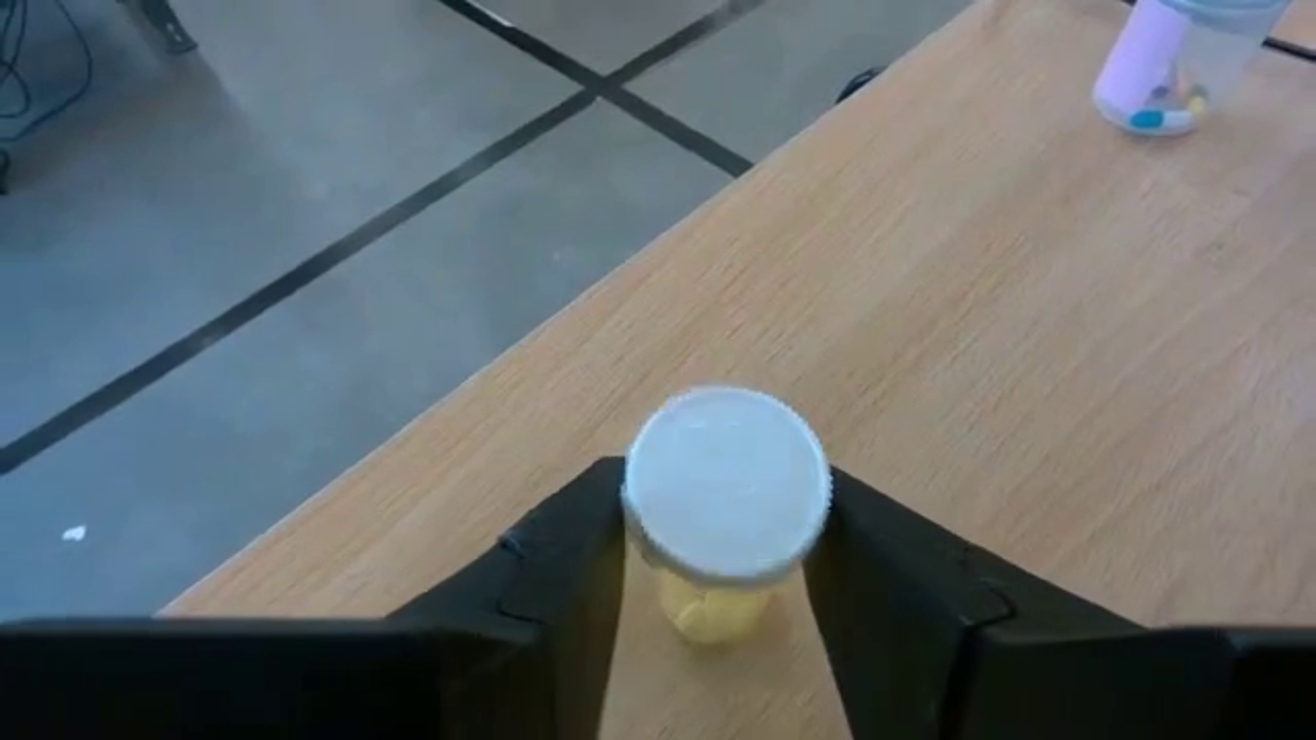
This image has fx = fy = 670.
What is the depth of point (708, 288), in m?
0.184
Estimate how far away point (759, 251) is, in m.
0.191
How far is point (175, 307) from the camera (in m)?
1.574
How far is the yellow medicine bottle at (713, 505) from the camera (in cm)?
8.5
